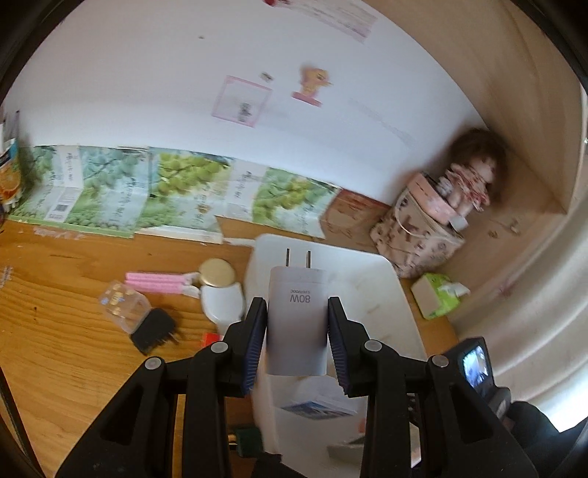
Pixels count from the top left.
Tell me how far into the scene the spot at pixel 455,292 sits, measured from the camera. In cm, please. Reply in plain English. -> Around 40.1 cm.
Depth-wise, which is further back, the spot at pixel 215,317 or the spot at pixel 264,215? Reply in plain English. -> The spot at pixel 264,215 is farther.
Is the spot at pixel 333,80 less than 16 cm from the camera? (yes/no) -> No.
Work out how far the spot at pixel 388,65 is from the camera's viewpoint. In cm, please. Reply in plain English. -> Close to 25.7 cm.
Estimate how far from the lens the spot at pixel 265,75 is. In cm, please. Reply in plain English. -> Approximately 25.5 cm.
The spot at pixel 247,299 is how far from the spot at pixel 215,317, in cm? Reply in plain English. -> Around 5.0 cm.
